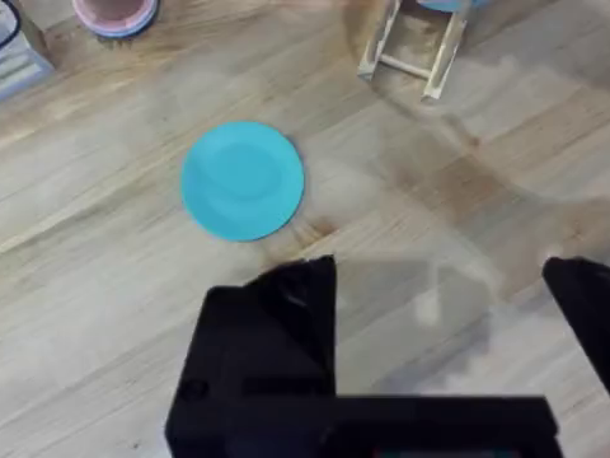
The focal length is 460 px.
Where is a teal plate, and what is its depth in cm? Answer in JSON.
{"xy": [242, 172], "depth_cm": 43.8}
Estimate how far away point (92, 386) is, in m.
0.410
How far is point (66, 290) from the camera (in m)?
0.422
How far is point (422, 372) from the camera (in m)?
0.421
